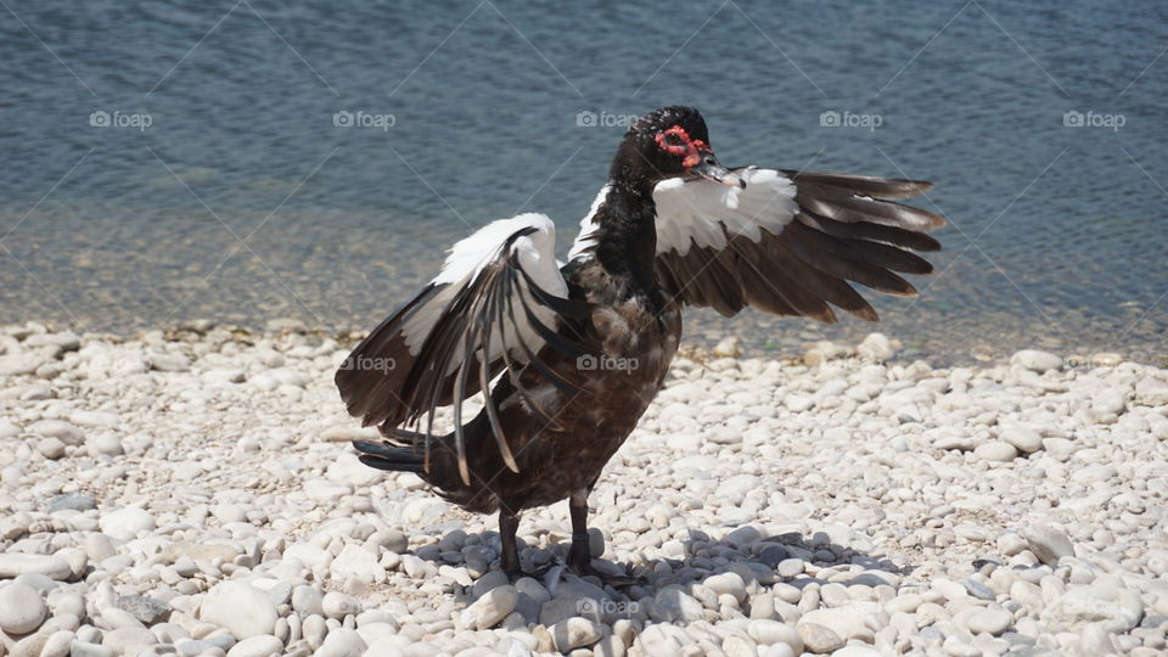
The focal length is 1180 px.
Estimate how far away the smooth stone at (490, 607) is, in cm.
380.5
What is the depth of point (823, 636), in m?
3.729
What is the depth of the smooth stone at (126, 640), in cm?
343.9
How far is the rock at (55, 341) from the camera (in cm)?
690.2
